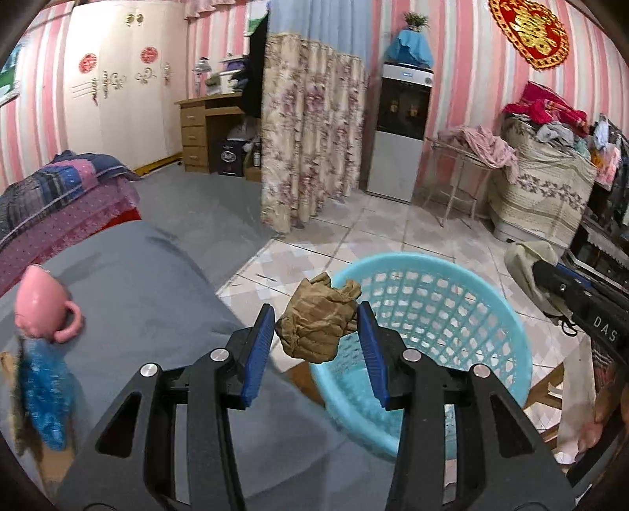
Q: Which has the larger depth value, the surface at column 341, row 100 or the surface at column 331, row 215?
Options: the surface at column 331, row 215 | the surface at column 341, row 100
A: the surface at column 331, row 215
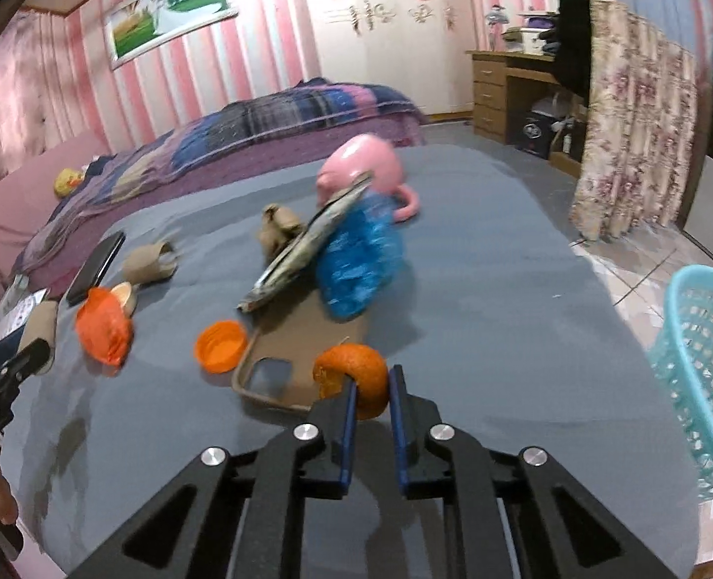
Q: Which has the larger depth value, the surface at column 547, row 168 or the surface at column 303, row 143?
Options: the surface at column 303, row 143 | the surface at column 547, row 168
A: the surface at column 547, row 168
